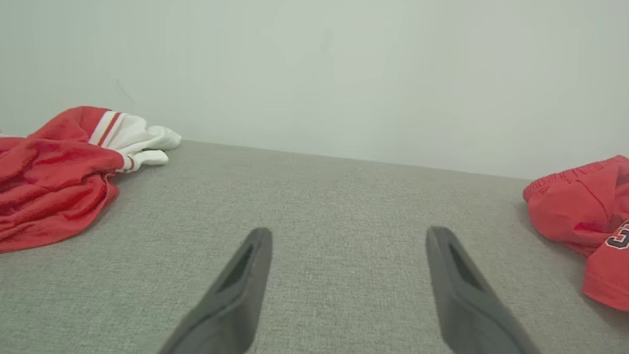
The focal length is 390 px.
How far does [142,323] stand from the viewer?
0.777 feet

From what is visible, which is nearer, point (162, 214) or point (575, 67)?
point (162, 214)

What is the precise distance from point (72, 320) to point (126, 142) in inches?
10.10

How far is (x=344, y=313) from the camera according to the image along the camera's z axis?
251mm

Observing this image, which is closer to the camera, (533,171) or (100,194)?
(100,194)

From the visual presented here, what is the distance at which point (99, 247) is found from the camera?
30.1cm

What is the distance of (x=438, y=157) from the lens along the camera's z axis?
70.6 centimetres

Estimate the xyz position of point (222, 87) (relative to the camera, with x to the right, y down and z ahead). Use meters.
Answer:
(-0.153, -0.148, 0.686)

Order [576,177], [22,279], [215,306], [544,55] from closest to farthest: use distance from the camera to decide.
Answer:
[215,306] < [22,279] < [576,177] < [544,55]

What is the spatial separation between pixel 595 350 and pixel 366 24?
0.548 meters

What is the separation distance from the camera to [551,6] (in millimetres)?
605

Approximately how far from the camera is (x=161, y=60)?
67.7cm

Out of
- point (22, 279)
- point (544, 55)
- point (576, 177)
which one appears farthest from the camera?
point (544, 55)

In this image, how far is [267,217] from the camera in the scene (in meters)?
0.351

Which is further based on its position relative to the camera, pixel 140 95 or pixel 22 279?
pixel 140 95

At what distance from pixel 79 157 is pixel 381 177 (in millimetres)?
309

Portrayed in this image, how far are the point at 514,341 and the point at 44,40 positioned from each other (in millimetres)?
811

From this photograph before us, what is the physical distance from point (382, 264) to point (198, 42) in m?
0.520

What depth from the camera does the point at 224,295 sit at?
8.4 centimetres

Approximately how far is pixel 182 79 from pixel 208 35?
85mm

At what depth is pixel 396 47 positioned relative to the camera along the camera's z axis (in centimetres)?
64.5

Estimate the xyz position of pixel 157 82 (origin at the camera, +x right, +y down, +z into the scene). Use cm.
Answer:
(-26.2, -15.6, 69.1)

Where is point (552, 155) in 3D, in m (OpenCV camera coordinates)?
(0.440, -0.041, 0.688)
